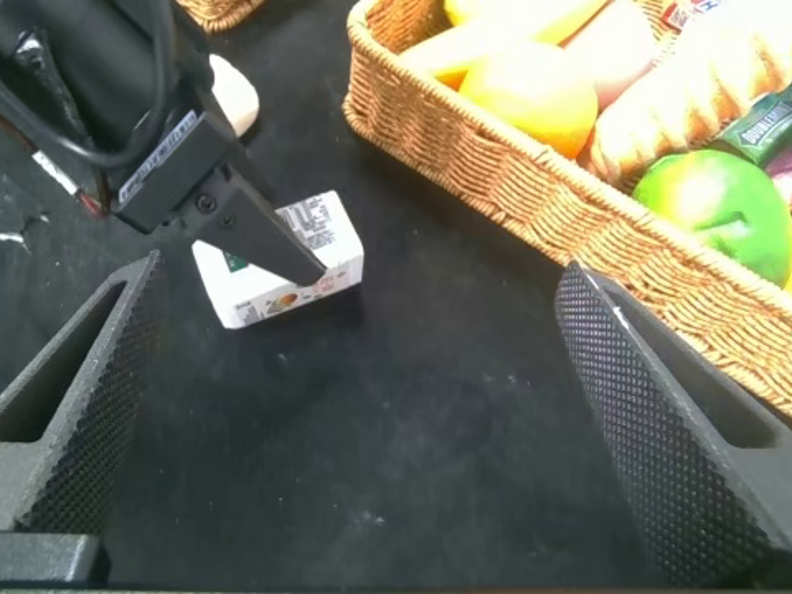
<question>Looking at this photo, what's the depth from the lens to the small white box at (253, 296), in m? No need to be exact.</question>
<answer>around 0.27 metres</answer>
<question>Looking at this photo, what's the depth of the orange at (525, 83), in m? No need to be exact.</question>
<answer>around 0.27 metres</answer>
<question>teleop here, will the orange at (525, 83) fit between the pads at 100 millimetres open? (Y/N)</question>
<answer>Y</answer>
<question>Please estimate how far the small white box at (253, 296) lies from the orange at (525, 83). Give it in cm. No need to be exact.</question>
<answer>around 18 centimetres</answer>
